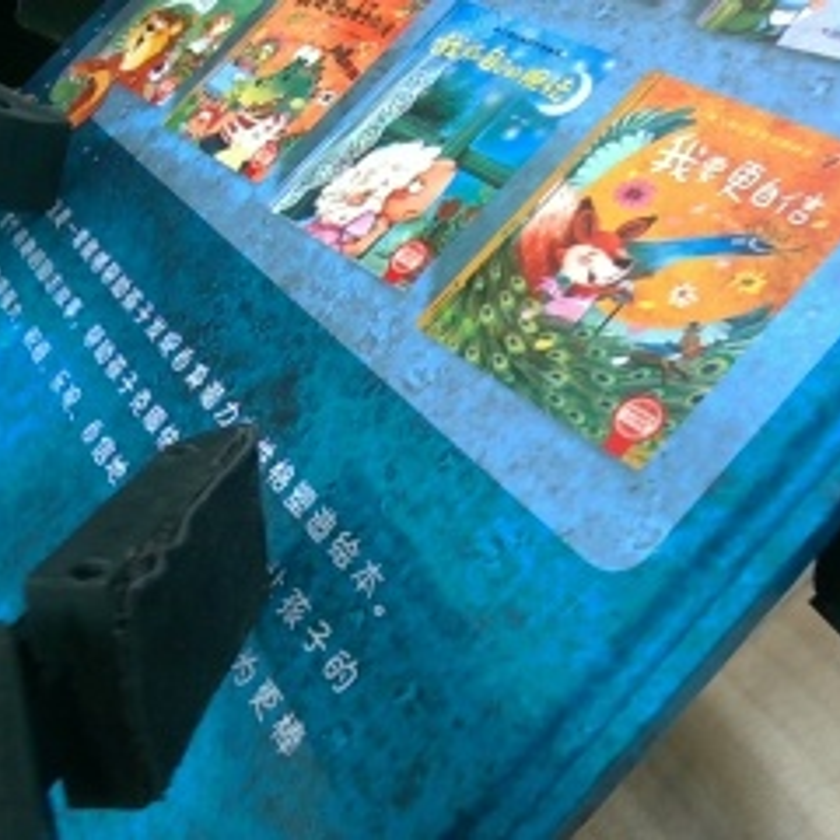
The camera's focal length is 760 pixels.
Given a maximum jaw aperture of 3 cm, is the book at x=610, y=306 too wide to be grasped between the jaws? Yes
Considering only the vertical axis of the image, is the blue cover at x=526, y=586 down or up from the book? Down
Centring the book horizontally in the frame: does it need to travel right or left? Left
